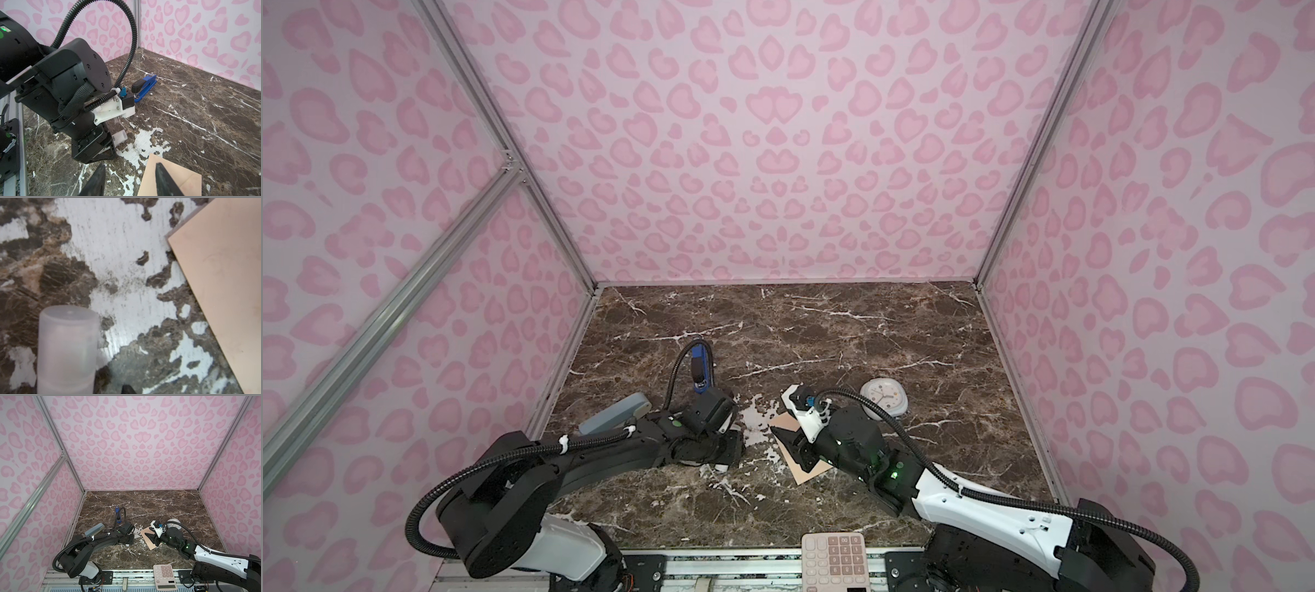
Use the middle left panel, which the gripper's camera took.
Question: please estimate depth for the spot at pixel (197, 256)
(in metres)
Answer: 0.123 meters

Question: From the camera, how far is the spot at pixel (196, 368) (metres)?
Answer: 0.139 meters

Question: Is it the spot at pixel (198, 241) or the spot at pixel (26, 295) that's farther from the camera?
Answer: The spot at pixel (198, 241)

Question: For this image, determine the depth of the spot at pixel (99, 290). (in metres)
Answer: 0.097 meters

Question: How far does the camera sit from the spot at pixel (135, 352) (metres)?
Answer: 0.114 meters

